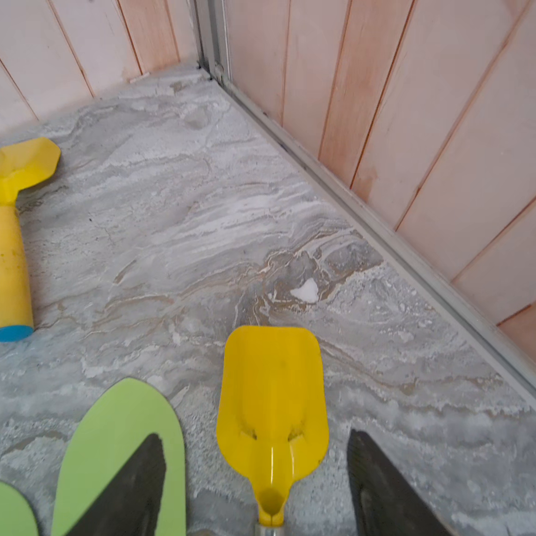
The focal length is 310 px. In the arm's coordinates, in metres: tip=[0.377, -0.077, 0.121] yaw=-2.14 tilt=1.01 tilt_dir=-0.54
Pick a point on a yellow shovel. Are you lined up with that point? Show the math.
Yellow shovel: pixel (273, 403)
Spot straight below the gripper: (269, 462)
Offset right in the image ≈ 0.003 m
Offset up in the image ≈ 0.029 m
Image right, in the arm's axes = (cos(yaw), sin(yaw)) = (cos(-2.14), sin(-2.14)) = (-0.539, -0.842)
Image up, in the arm's axes = (-sin(yaw), cos(yaw)) = (0.842, -0.539)
Move = offset right · image right + offset up · image up = 0.003 · (-0.539, -0.842) + 0.029 · (0.842, -0.539) = (0.023, -0.018) m
Goal = tip + move = (0.377, -0.077) + (0.023, -0.018) = (0.400, -0.095) m
Distance to move = √(0.023² + (-0.018)²) = 0.029 m
Lined up (within 0.02 m)? 0.029 ≥ 0.02, so no
